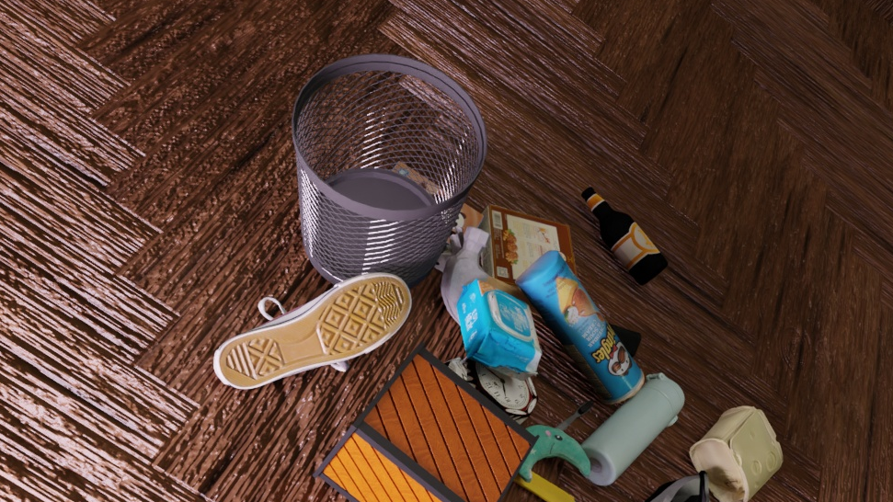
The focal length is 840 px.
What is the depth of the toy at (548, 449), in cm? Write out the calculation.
Edge pixels: (518, 470), (590, 470)
Physical size parallel to the image plane ≈ 9.3 cm
Apparent size = 590 - 518 = 72 px
Depth = focal length * physical size / apparent size = 840 * 9.3 / 72 = 108.5 cm
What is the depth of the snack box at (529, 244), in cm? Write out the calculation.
Edge pixels: (481, 257), (574, 256)
Physical size parallel to the image plane ≈ 14.0 cm
Apparent size = sqrt((574 - 481)^2 + (257 - 256)^2) = 93 px
Depth = focal length * physical size / apparent size = 840 * 14.0 / 93 = 126.5 cm
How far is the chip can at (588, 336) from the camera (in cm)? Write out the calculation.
Edge pixels: (534, 261), (634, 394)
Physical size parallel to the image plane ≈ 23.0 cm
Apparent size = sqrt((634 - 534)^2 + (394 - 261)^2) = 166 px
Depth = focal length * physical size / apparent size = 840 * 23.0 / 166 = 116.4 cm
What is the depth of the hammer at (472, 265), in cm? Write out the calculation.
Edge pixels: (454, 229), (635, 352)
Physical size parallel to the image plane ≈ 31.2 cm
Apparent size = sqrt((635 - 454)^2 + (352 - 229)^2) = 219 px
Depth = focal length * physical size / apparent size = 840 * 31.2 / 219 = 119.7 cm
